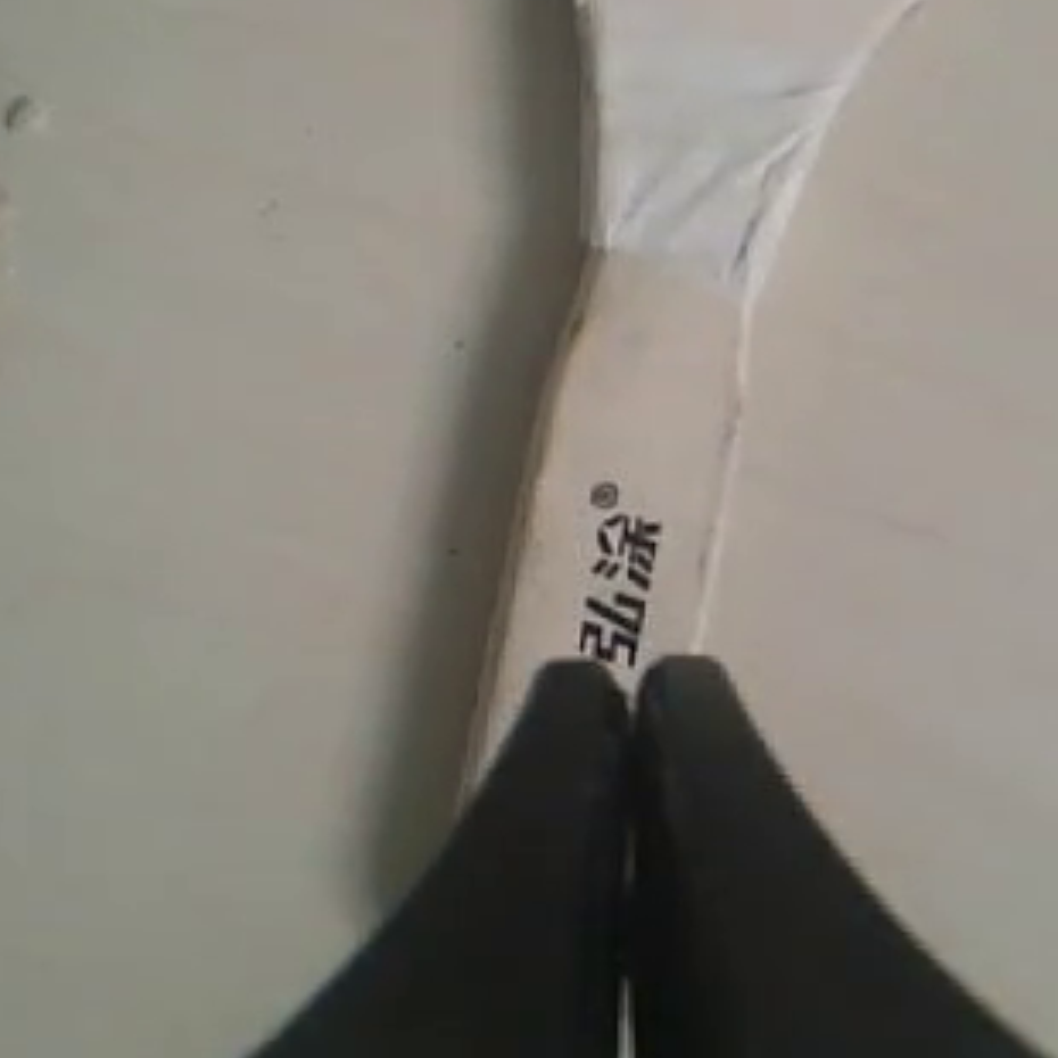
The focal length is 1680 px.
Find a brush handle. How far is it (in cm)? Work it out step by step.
Location: (633, 469)
Edges: (524, 511), (715, 551)
Span in pixels = √((715 − 524)² + (551 − 511)²) = 195 px
True span ≈ 2.4 cm
Distance from the camera = focal length × true span / span in pixels = 1680 × 2.4 / 195 = 20.7 cm
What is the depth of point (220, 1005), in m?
0.23
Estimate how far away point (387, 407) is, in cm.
21.8
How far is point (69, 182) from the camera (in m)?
0.21
